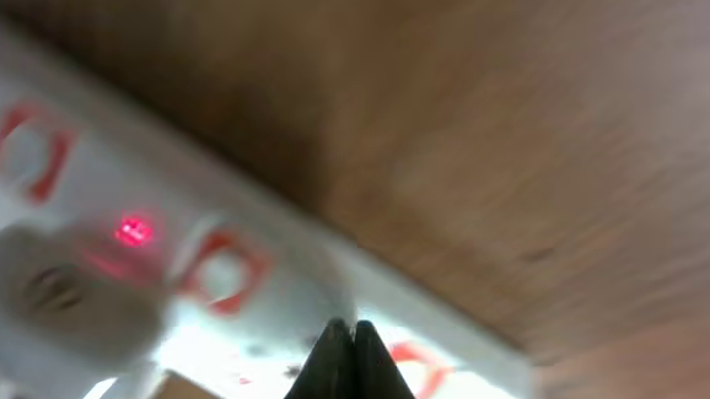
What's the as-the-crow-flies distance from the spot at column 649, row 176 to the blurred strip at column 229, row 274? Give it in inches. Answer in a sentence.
The distance from the spot at column 649, row 176 to the blurred strip at column 229, row 274 is 3.9 inches.

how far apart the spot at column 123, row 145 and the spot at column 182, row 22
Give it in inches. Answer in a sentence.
As the crow flies, the spot at column 123, row 145 to the spot at column 182, row 22 is 1.3 inches.

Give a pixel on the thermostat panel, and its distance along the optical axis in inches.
I don't see a thermostat panel.

